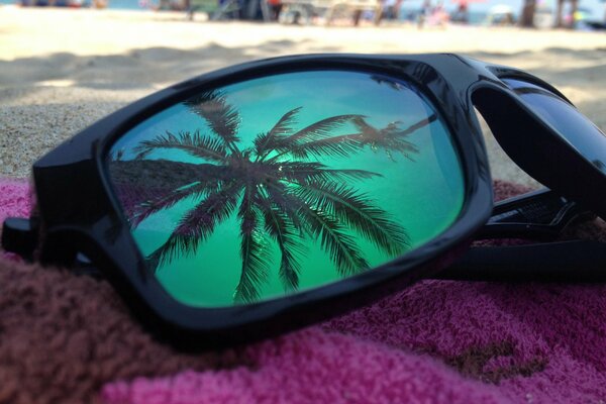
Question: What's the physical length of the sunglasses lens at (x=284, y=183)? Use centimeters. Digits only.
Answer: 5.6

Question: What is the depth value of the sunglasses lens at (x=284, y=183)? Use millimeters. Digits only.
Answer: 143

